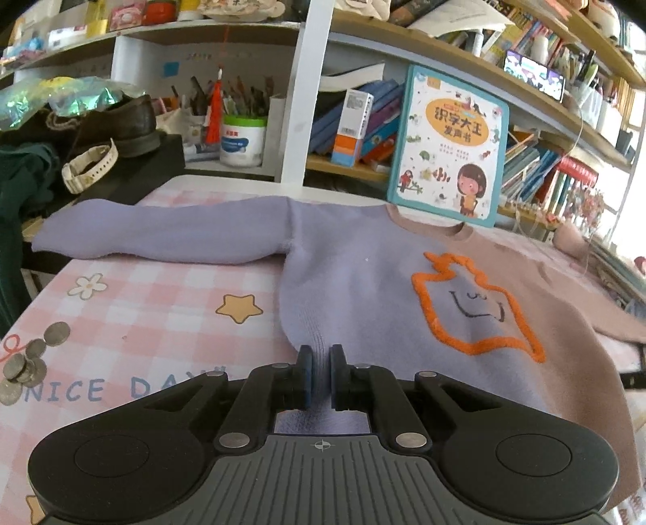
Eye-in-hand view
Input: Which is closer: the bookshelf located at (x=444, y=65), the sweater located at (x=363, y=283)?
Output: The sweater is closest.
Input: What's the range from the camera to the pink checked table located at (x=162, y=307) (centimeters)?
Output: Close to 20 centimeters.
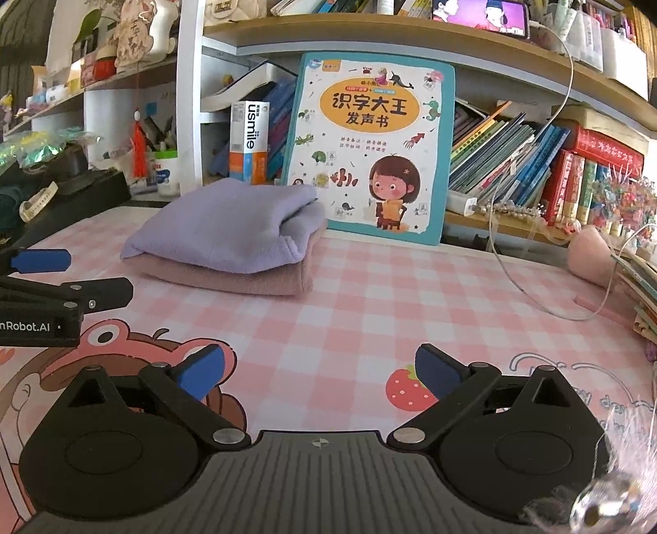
Input: Which is closer: the spot at pixel (x=414, y=324), the worktop located at (x=411, y=296)?
Output: The spot at pixel (x=414, y=324) is closest.
Input: What's the range from the camera to the spot at pixel (x=247, y=114) (centimeters)?
Output: Close to 43 centimeters.
